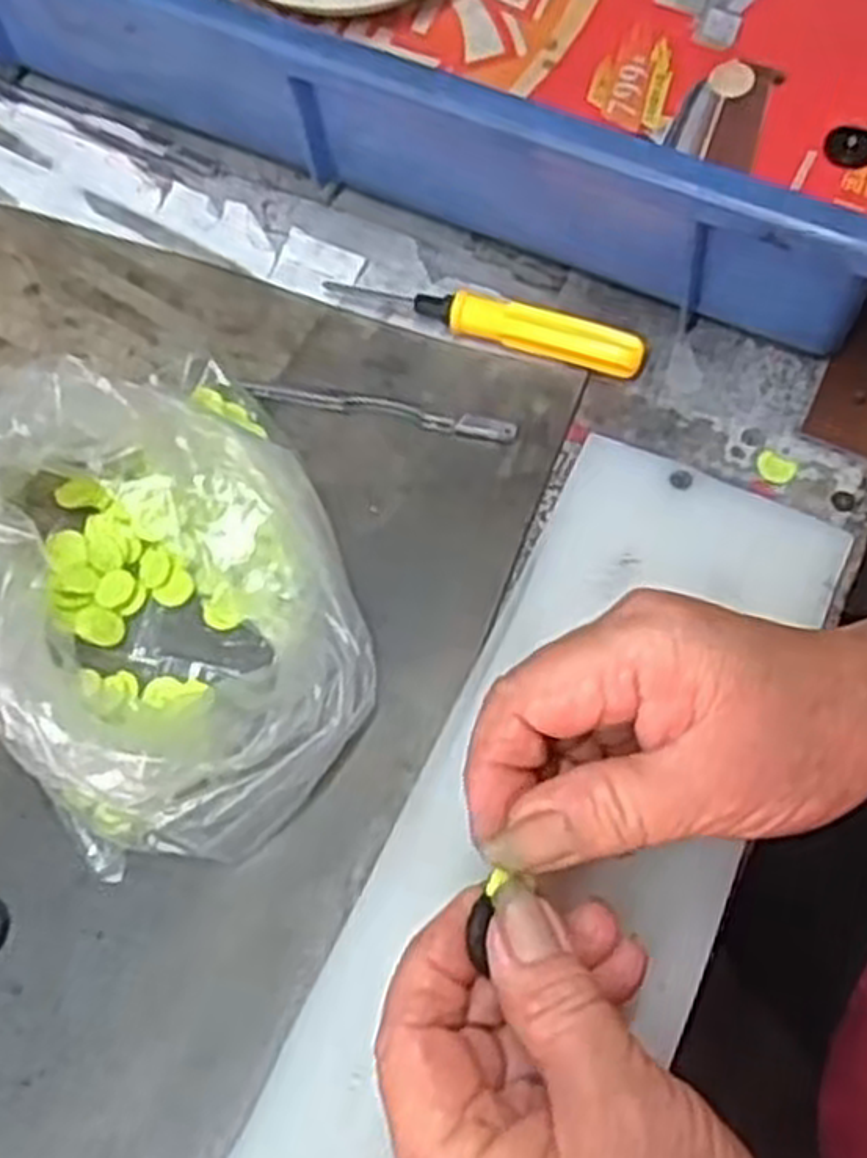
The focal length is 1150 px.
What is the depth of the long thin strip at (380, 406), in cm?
40.1
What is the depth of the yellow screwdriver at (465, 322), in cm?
41.2
